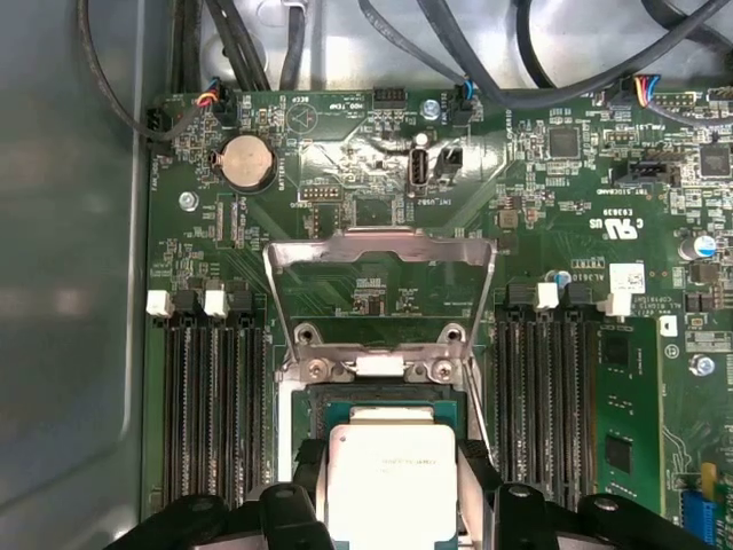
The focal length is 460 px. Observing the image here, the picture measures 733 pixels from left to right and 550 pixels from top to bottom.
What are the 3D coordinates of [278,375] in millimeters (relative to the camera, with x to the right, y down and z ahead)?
(-32, 35, 170)

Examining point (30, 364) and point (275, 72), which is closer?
point (30, 364)

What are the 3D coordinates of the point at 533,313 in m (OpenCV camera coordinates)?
(0.062, 0.012, 0.166)

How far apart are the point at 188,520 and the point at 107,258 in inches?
3.82

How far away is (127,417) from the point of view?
0.17 metres

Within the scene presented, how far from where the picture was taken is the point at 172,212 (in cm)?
17.7

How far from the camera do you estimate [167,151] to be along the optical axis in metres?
0.18

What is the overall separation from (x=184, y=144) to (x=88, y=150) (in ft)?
0.13

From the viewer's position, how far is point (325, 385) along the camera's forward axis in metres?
0.16

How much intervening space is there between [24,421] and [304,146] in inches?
4.96

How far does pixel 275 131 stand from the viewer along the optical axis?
17.8cm

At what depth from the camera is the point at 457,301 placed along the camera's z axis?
0.565ft

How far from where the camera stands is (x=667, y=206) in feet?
0.57

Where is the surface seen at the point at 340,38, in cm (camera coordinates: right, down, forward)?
(-1.0, -10.4, 19.5)

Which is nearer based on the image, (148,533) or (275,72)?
(148,533)

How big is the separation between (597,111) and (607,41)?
41mm

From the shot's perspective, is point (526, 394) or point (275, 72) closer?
point (526, 394)

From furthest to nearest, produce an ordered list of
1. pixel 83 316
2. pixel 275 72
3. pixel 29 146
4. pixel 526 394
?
pixel 275 72 > pixel 526 394 > pixel 83 316 > pixel 29 146

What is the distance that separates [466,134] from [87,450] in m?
0.17

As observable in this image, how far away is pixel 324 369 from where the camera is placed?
166 mm

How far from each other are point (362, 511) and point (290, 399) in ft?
0.15

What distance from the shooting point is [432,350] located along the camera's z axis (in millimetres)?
169

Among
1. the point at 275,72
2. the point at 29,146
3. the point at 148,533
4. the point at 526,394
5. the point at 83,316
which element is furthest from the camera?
the point at 275,72
